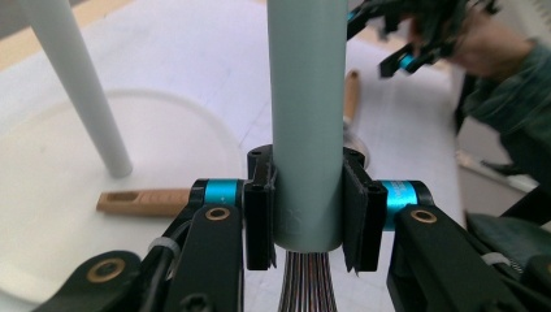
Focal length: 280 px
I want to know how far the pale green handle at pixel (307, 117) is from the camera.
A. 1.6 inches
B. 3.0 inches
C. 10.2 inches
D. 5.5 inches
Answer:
B
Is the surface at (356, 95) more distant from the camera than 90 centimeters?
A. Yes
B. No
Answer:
B
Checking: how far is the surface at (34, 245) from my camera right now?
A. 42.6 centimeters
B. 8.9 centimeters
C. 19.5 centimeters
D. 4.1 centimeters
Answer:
C
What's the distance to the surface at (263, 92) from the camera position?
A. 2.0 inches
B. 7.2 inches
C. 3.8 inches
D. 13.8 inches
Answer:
D
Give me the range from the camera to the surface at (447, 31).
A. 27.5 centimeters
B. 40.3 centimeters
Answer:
A
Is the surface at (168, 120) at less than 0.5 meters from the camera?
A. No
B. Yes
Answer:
B
